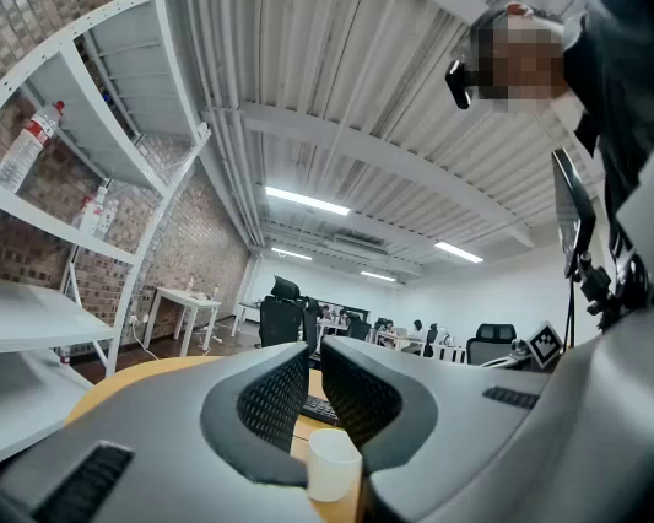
- Is it the point at (410, 253) or the point at (439, 341) that's closer to the camera?
1: the point at (410, 253)
2: the point at (439, 341)
- 2
- Is it the point at (341, 90) or the point at (239, 345) that's closer to the camera?
1: the point at (341, 90)
2: the point at (239, 345)
- 1
- Is it the point at (290, 241) or the point at (257, 192) that's closer to the camera?
1: the point at (290, 241)
2: the point at (257, 192)
- 2
- I'd like the distance from the camera to the point at (398, 189).
1: 2.50 metres
2: 0.53 metres
3: 0.89 metres
4: 1.49 metres
- 1
- Measure the straight-line distance from the point at (341, 90) to the point at (410, 253).
1: 3.73 metres
2: 5.62 metres
- 1
